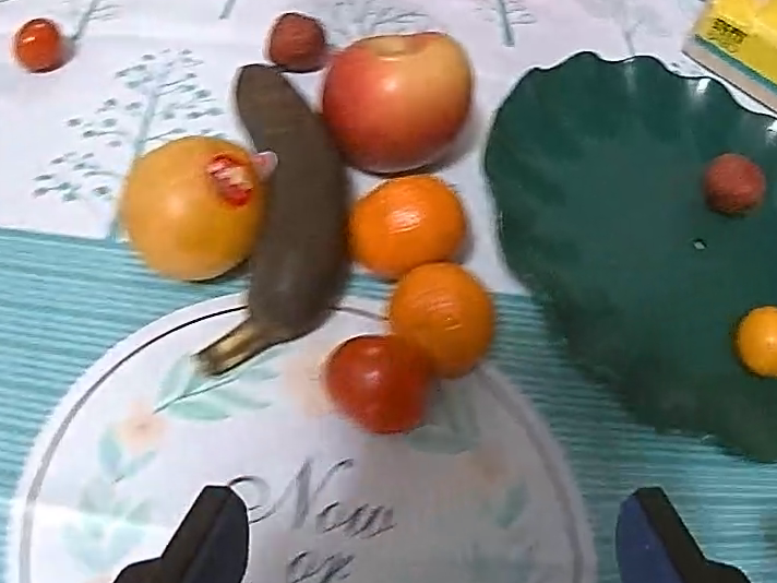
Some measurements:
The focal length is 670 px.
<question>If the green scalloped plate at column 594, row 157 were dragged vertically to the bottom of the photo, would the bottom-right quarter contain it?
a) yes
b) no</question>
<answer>a) yes</answer>
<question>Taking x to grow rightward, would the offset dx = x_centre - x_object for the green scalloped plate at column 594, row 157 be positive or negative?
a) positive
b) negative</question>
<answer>b) negative</answer>
